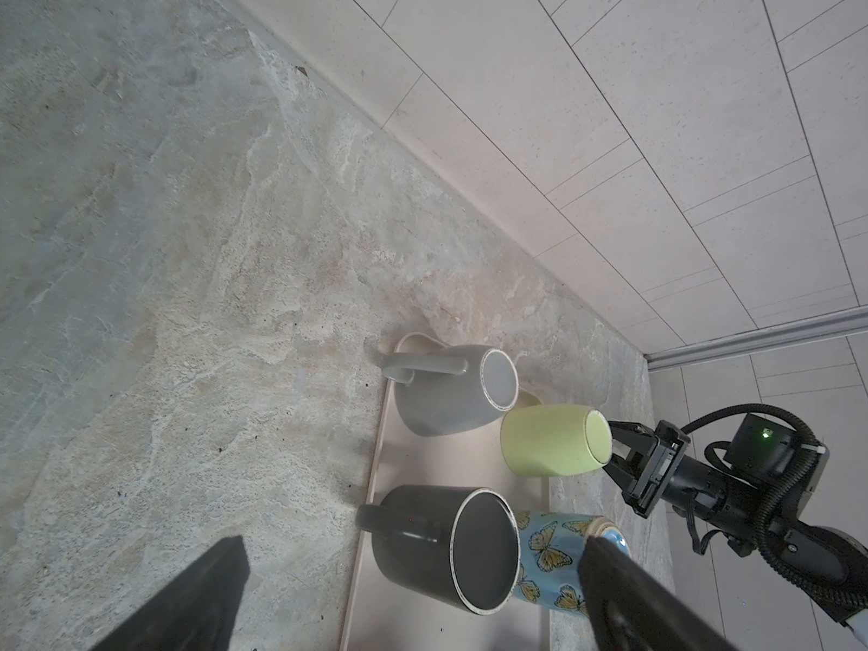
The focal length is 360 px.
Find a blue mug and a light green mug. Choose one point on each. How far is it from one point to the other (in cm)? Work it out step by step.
Blue mug: pixel (552, 534), depth ≈ 35.9 cm
Light green mug: pixel (556, 439), depth ≈ 40.4 cm
Gap across the image ≈ 7.9 cm
Depth gap = 40.4 − 35.9 = 4.5 cm
Total distance = √(gap across the image² + depth gap²) = √(7.9² + 4.5²) = 9.1 cm
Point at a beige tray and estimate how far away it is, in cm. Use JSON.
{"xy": [393, 620], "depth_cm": 31.4}
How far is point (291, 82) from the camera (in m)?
0.383
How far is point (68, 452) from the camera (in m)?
0.216
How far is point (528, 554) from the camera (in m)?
0.366
